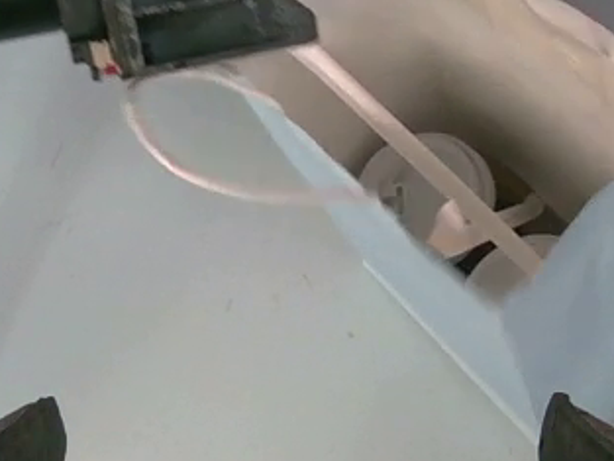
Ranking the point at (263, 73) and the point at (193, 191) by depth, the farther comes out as the point at (193, 191).
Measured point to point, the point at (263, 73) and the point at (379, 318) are 10.1 in apart.
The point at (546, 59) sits 16.4 in from the camera.
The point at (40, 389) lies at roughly 27.6 in from the camera.
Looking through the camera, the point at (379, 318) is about 25.0 in away.
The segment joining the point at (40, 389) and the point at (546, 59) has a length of 19.4 in.
